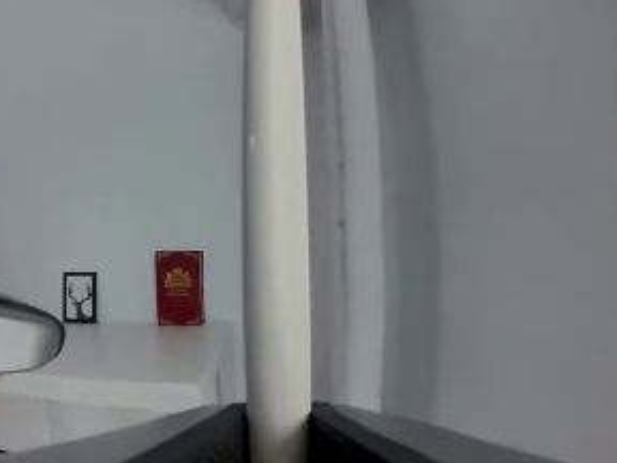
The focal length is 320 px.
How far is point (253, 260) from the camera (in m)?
0.096
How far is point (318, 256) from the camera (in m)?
1.209
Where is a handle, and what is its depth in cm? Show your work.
Pixel: (275, 136)
Endpoints: (244, 279), (308, 277)
Span in the image = √((308 - 244)² + (279 - 277)²) = 64 px
Physical span ≈ 1.9 cm
Distance from the camera = focal length × physical span / span in the image = 320 × 1.9 / 64 = 9.5 cm
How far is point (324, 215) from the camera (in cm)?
121.1
